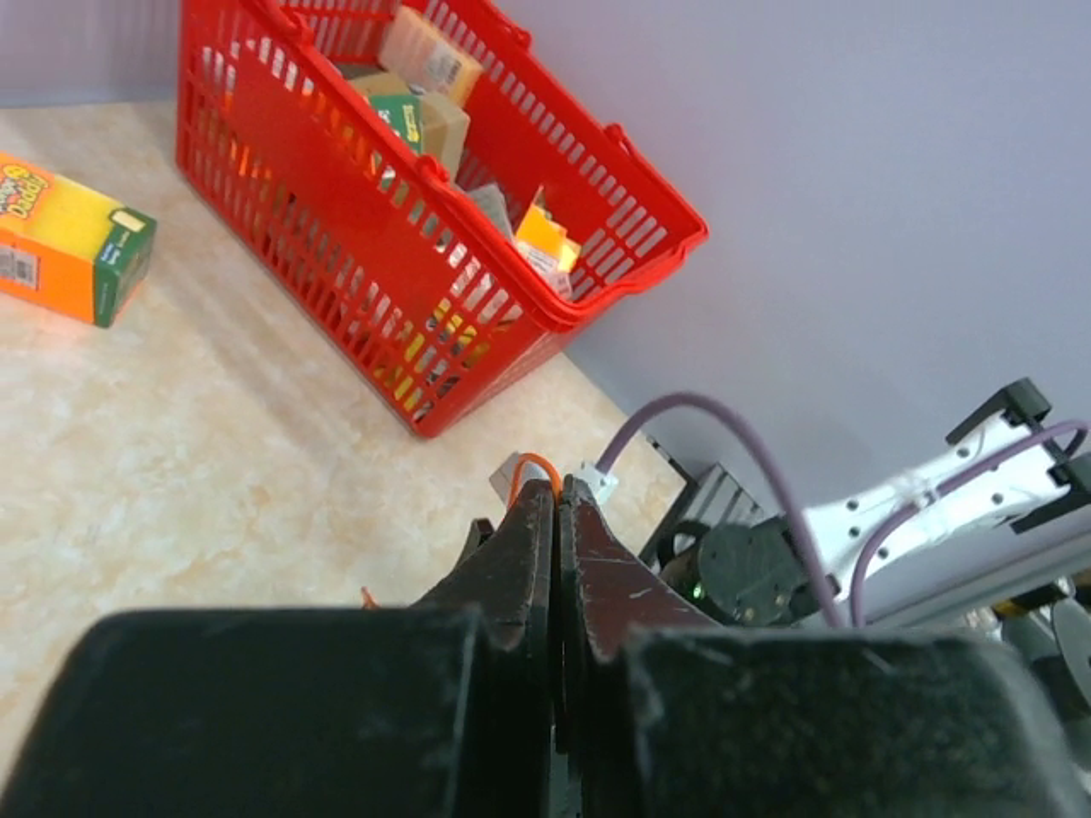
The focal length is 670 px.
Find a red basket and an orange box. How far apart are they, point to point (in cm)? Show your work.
Red basket: pixel (392, 259), depth ≈ 53.6 cm
Orange box: pixel (74, 246), depth ≈ 47.4 cm
Difference in the image plane ≈ 21.6 cm
Depth difference = 53.6 − 47.4 = 6.2 cm
Distance = √(difference in the image plane² + depth difference²) = √(21.6² + 6.2²) = 22.5 cm
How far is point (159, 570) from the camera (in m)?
0.450
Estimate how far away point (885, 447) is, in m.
0.749
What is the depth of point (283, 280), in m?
0.637
